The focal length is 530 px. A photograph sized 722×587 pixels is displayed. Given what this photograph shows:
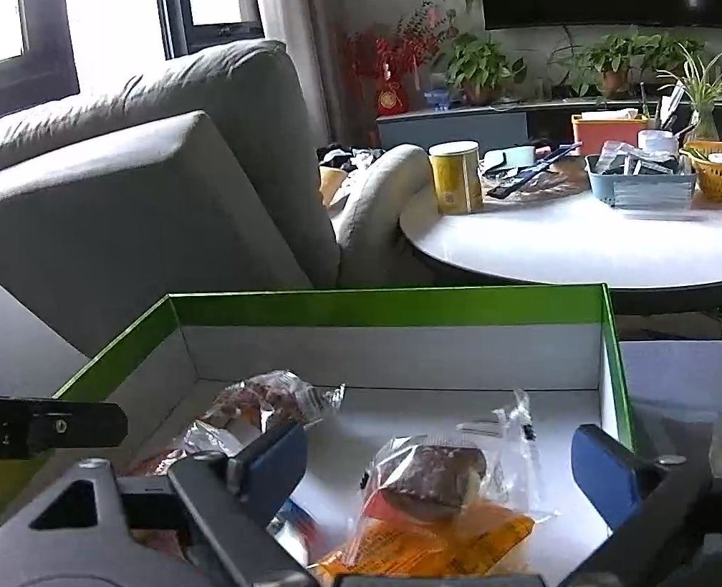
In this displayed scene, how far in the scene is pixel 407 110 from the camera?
7.936ft

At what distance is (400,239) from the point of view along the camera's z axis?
0.934m

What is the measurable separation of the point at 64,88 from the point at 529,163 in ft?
4.111

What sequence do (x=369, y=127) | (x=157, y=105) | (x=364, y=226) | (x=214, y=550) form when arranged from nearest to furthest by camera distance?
1. (x=214, y=550)
2. (x=157, y=105)
3. (x=364, y=226)
4. (x=369, y=127)

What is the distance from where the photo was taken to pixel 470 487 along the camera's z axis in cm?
16.9

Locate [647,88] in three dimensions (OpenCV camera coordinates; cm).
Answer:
(123.4, -92.4, 198.3)

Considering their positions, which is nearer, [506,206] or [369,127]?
[506,206]

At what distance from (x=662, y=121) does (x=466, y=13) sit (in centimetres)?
148.7

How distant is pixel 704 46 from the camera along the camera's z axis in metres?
1.871

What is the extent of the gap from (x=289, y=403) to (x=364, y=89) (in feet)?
7.898

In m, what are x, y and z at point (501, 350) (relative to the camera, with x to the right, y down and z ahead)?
(0.076, 0.032, 0.285)

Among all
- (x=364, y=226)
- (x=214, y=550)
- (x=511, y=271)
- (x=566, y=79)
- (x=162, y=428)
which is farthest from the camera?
(x=566, y=79)

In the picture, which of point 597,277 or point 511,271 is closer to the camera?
point 597,277

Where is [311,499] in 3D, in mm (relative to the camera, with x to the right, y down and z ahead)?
(-27, 102, 252)

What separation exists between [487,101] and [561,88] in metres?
0.356

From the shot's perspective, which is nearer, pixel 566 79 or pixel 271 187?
pixel 271 187

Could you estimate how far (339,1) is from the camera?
92.42 inches

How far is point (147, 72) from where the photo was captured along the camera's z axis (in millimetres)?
603

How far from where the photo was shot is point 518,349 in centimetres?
28.1

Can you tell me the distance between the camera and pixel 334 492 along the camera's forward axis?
0.255 metres

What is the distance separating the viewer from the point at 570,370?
0.906 ft

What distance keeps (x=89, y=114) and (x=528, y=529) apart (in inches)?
26.09

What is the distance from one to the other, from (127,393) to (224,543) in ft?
0.887
